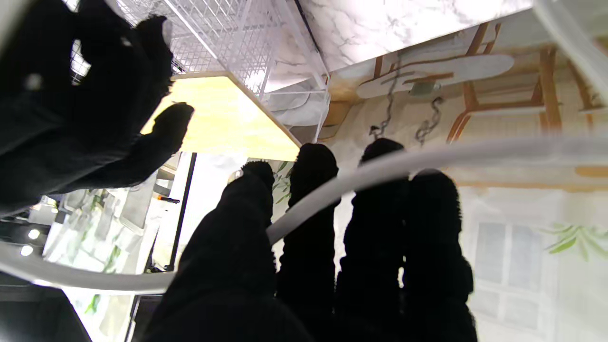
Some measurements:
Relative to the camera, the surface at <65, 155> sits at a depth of 9.2 cm.
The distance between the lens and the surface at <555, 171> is 40.8 cm.
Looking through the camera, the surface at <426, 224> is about 9.6 cm away.
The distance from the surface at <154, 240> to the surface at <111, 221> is 67.7 cm.
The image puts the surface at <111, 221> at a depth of 175.6 cm.
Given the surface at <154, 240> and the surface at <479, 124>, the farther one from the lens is the surface at <154, 240>.
